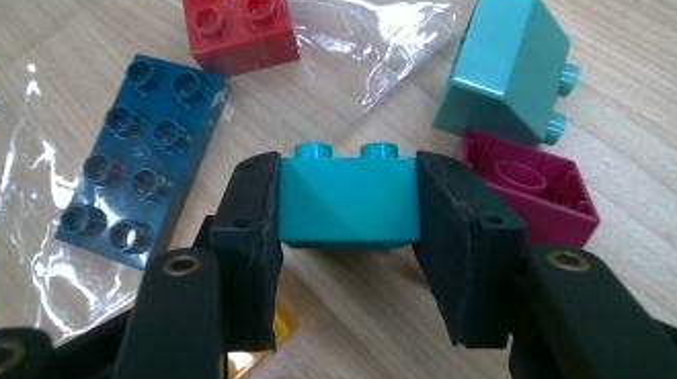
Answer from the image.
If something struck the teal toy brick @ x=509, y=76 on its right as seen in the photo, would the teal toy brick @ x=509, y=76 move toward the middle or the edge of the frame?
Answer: the middle
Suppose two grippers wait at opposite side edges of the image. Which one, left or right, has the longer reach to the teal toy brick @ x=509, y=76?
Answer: left
